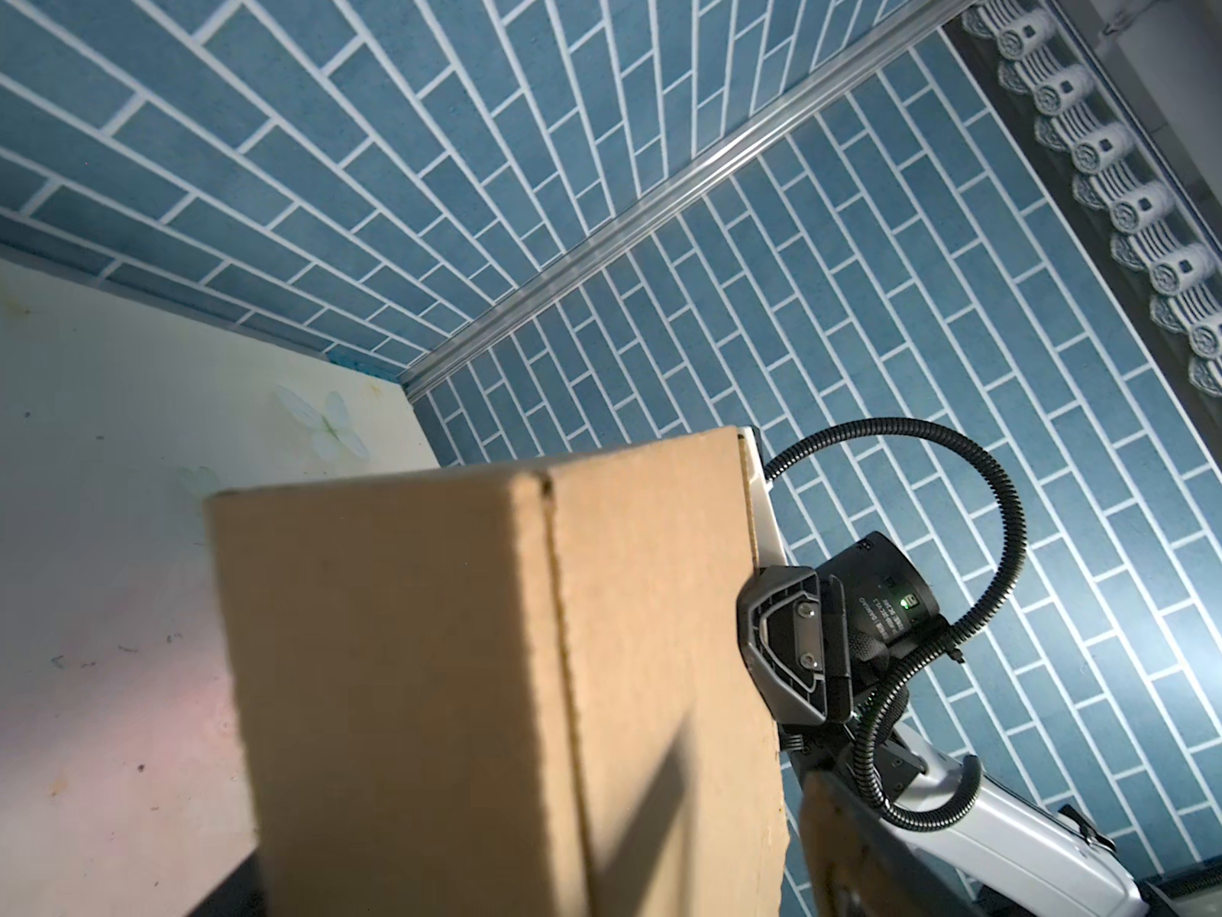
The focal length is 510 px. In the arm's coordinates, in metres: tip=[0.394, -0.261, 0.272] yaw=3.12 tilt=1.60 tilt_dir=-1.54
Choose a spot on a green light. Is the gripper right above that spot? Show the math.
Green light: at (908, 601)
Spot straight below the gripper: below the image
Error right in the image ≈ 0.174 m
Error up in the image ≈ 0.182 m
Image right, in the arm's axes = (cos(yaw), sin(yaw)) = (cos(3.12), sin(3.12)) = (-1.000, 0.022)
Image up, in the arm's axes = (-sin(yaw), cos(yaw)) = (-0.022, -1.000)
Move = error right × image right + error up × image up = 0.174 × (-1.000, 0.022) + 0.182 × (-0.022, -1.000) = (-0.178, -0.178) m
New position = tip + move = (0.394, -0.261) + (-0.178, -0.178) = (0.216, -0.439) m
Length of the move = √((-0.178)² + (-0.178)²) = 0.252 m
Lined up (within 0.02 m)? 0.252 ≥ 0.02, so no
